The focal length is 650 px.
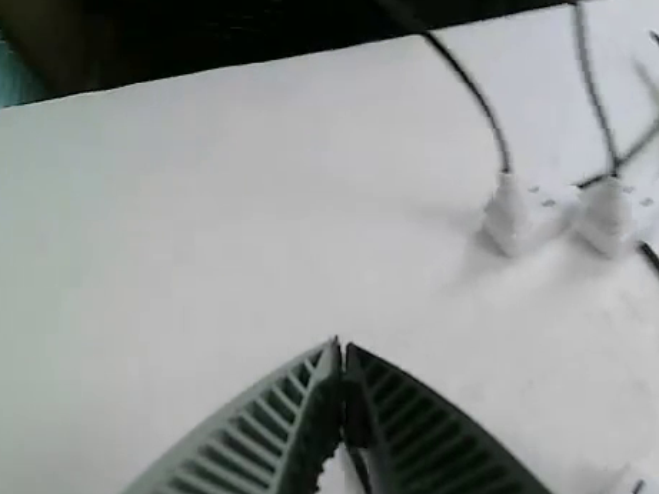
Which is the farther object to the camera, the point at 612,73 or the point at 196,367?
the point at 612,73

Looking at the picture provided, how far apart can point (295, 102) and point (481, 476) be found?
317 mm

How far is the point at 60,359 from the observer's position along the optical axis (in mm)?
325

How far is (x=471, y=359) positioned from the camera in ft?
0.96

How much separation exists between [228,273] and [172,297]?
3.0 centimetres

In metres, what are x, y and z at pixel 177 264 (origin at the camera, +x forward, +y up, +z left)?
(0.343, -0.009, 0.079)

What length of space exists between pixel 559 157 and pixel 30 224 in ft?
0.96

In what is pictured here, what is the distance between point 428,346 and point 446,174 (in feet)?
0.32

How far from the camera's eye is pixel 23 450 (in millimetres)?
303

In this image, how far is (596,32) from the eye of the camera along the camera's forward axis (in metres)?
0.38

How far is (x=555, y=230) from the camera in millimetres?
318

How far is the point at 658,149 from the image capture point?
1.092ft

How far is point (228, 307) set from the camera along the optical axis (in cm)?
32.5

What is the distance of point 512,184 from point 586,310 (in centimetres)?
6.8

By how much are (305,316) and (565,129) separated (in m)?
0.17

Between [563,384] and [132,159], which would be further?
[132,159]

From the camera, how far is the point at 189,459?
9.9 cm

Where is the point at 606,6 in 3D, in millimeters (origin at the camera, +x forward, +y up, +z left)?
(385, 146, -168)

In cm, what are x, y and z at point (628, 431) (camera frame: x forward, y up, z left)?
(27.0, -7.8, -12.6)

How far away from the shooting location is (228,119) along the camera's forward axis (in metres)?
0.39
